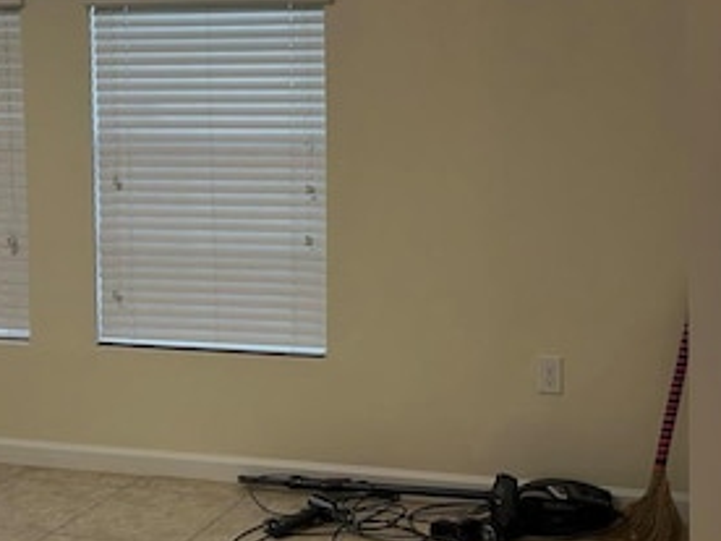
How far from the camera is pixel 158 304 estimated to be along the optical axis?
3903 millimetres

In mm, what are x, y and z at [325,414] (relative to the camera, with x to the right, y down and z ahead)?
(-116, 483, 3738)

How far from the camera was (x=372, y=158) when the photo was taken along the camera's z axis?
11.6 ft

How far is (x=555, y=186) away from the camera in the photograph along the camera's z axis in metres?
3.36

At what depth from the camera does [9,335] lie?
4101mm

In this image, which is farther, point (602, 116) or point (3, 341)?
point (3, 341)

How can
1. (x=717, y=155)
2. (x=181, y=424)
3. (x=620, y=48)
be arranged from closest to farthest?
(x=717, y=155)
(x=620, y=48)
(x=181, y=424)

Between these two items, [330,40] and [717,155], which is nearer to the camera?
[717,155]

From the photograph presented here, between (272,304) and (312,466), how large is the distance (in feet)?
1.87

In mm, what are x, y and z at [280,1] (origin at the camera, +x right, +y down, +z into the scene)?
(-271, -914, 3523)

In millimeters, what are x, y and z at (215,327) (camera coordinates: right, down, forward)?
(-512, 194, 3859)

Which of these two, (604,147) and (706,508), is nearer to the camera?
(706,508)

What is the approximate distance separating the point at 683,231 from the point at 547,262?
442 mm

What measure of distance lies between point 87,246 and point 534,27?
1791 millimetres

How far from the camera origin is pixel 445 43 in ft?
11.1

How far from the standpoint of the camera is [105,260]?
3927mm

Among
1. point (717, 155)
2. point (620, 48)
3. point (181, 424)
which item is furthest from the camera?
point (181, 424)

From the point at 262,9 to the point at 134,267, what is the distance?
1051 mm

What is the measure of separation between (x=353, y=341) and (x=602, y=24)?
134cm

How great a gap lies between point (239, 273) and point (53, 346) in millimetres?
771

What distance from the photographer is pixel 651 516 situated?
3237 mm

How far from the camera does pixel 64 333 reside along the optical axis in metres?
3.99

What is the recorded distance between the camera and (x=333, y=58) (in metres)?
3.52
